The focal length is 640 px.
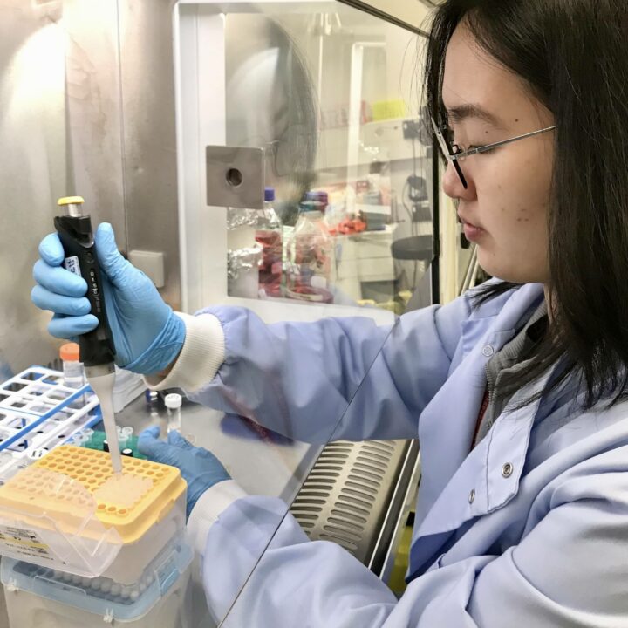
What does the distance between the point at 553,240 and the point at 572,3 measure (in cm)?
27

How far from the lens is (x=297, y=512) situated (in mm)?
1118

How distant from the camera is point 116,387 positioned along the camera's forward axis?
1116 millimetres

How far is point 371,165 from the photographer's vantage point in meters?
1.91

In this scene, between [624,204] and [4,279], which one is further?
[4,279]

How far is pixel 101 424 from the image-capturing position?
1.03 m

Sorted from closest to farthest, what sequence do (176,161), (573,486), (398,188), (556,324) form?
(573,486) < (556,324) < (176,161) < (398,188)

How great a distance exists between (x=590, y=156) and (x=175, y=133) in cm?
90

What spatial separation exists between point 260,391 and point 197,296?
318mm

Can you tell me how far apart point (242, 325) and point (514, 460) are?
560mm

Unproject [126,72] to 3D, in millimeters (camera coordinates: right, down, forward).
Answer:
(-391, -502, 1340)

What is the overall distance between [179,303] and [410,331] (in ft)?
1.64

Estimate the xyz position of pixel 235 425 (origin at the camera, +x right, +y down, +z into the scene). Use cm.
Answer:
(-13, 19, 111)

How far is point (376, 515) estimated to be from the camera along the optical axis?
4.26ft

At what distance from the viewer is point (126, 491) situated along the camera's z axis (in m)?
0.77

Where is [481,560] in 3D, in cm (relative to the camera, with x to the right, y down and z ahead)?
(21, 31, 82)

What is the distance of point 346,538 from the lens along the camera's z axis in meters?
1.20

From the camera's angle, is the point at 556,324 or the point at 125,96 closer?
the point at 556,324

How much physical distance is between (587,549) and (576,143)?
46 centimetres

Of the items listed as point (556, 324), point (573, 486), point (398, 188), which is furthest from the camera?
point (398, 188)

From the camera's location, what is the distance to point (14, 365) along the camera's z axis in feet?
4.14

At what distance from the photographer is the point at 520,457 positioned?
88 cm

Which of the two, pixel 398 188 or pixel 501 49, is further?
pixel 398 188
